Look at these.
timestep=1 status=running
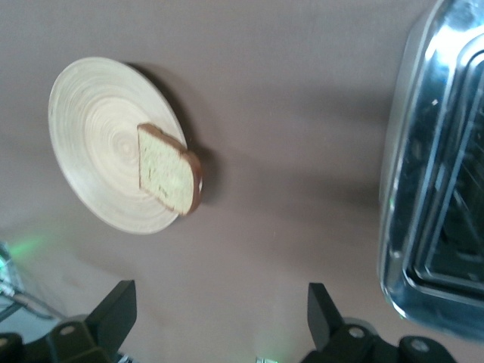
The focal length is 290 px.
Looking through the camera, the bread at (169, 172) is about 43.7 centimeters away.
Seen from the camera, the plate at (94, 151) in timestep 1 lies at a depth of 54.9 centimeters.
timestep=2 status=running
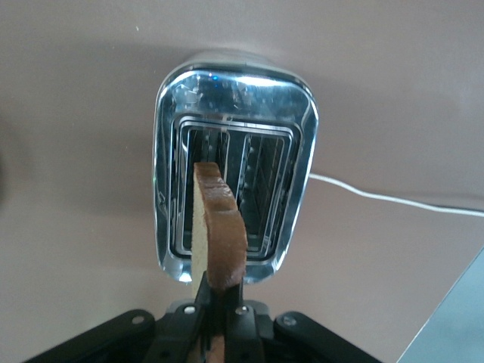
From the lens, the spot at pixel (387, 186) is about 52.3 centimeters away.
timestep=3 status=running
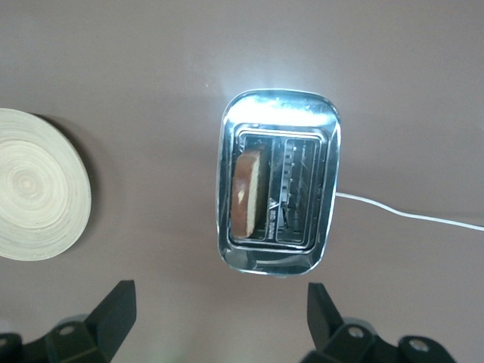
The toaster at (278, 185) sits 37.6 centimeters from the camera.
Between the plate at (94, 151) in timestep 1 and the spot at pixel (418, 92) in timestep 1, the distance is 53.9 centimeters.
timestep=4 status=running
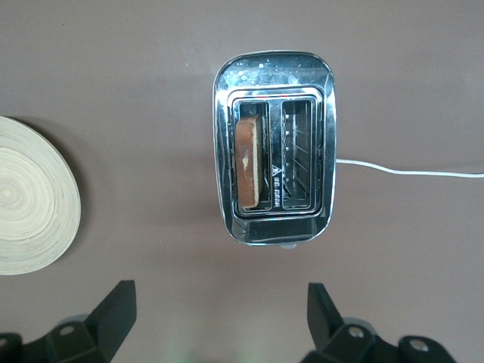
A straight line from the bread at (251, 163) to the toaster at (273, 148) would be 6.1 centimeters long.
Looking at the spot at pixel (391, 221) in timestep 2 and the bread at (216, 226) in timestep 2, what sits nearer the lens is the bread at (216, 226) in timestep 2.
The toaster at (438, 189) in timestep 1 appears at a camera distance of 18.4 centimeters.
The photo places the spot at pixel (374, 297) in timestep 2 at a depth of 65.0 centimeters.
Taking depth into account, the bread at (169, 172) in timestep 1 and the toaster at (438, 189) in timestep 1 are 34.6 centimeters apart.
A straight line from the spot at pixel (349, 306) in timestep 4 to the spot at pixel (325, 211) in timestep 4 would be 36.2 centimeters long.
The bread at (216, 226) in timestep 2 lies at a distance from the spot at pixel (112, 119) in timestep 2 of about 35.6 centimeters.
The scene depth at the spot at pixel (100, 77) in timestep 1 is 45.8 centimeters.
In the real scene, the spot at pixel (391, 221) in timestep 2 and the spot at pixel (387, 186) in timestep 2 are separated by 8.1 centimeters, point to point.
